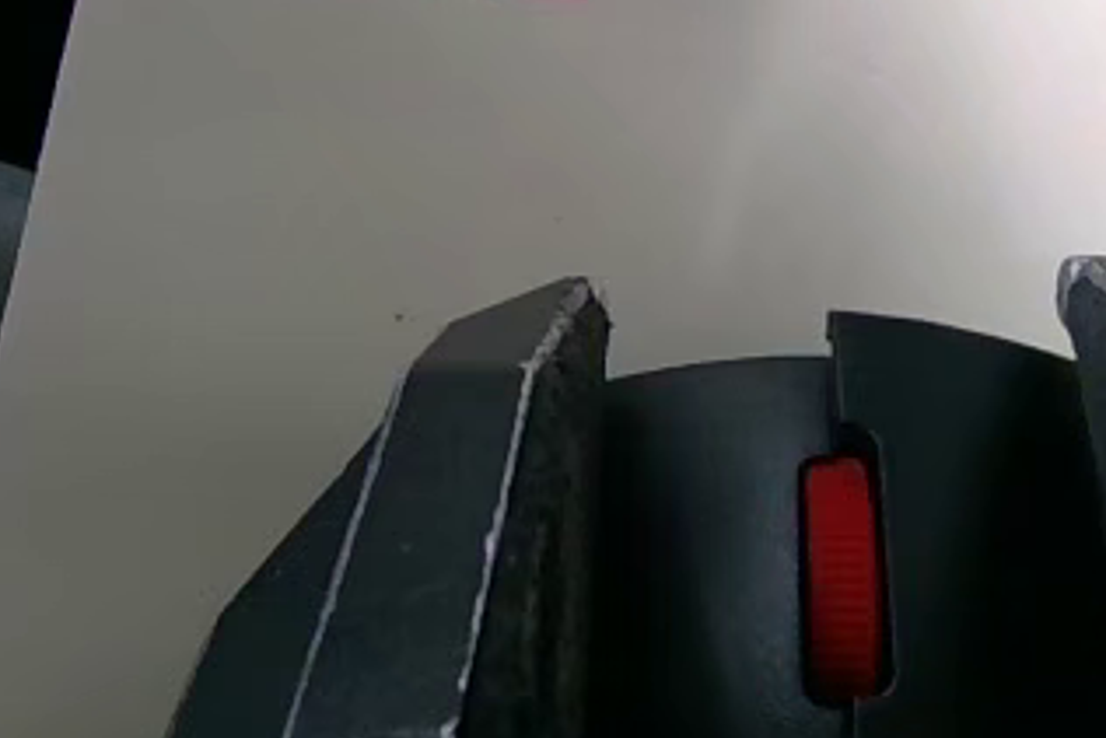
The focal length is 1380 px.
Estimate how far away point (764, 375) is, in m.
0.093
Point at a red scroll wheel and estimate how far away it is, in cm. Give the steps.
Location: (841, 575)
Edges: (839, 452), (846, 704)
Apparent size = √((846 - 839)² + (704 - 452)²) = 252 px
Actual size ≈ 1.6 cm
Depth = focal length · actual size / apparent size = 1380 · 1.6 / 252 = 8.8 cm
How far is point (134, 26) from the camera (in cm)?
12.9
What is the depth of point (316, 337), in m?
0.117
